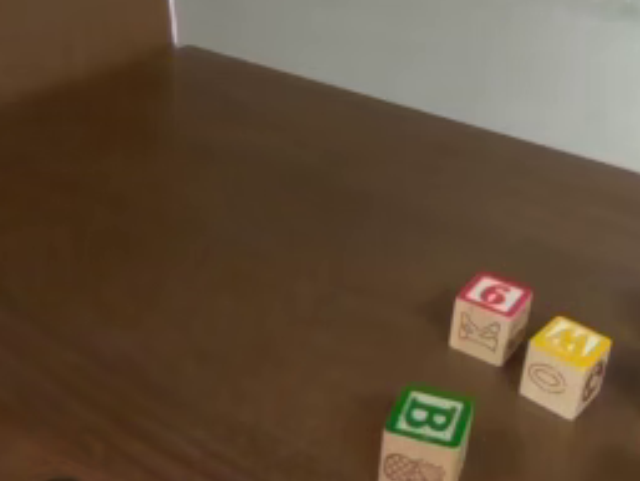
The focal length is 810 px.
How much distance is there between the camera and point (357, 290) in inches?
17.57

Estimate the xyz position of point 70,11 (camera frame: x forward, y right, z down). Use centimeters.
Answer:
(69.6, -19.0, -18.1)

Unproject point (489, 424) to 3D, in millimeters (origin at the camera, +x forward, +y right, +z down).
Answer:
(354, 75, 82)

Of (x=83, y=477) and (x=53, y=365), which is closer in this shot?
(x=83, y=477)

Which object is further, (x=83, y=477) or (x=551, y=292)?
(x=551, y=292)

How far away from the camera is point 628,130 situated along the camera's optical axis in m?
0.587

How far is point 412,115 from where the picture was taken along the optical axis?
668 mm

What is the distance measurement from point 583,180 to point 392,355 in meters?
0.261

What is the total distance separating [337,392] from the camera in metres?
0.374

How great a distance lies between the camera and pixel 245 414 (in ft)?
1.186

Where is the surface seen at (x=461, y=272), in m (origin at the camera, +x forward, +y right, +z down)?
(0.464, 0.082, 0.019)

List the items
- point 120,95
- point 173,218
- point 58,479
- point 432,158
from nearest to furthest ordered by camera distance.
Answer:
point 58,479, point 173,218, point 432,158, point 120,95

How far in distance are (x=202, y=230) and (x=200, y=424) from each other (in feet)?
0.545

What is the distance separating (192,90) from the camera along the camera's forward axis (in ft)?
2.268

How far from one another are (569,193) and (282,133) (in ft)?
0.713

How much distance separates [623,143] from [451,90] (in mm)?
148

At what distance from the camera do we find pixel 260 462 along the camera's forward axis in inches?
13.25

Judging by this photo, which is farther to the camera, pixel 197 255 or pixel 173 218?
pixel 173 218

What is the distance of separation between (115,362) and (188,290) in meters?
0.063

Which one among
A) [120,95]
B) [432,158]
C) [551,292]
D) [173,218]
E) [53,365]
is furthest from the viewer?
[120,95]

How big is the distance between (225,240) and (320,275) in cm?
6.4

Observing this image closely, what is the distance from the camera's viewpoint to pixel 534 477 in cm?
32.6

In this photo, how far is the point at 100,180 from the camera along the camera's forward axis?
1.802 feet
